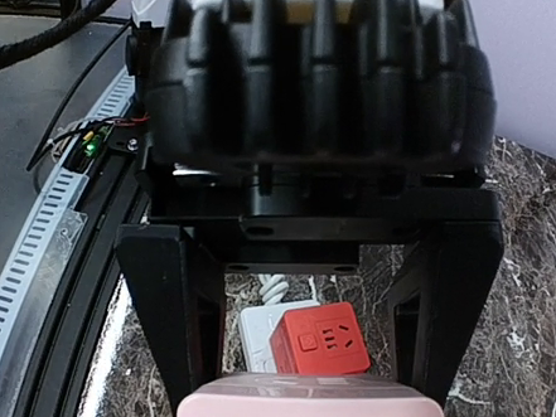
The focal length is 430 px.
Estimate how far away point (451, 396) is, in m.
0.43
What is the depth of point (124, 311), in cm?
38.9
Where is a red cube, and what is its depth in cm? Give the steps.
Pixel: (315, 340)
Opposite edges: (272, 348), (361, 336)
Size in pixels = sqrt((361 - 272)^2 + (348 - 336)^2) = 90 px
True size ≈ 7.5 cm
Depth = focal length * true size / size in pixels = 430 * 7.5 / 90 = 35.8 cm
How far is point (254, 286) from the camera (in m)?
0.44
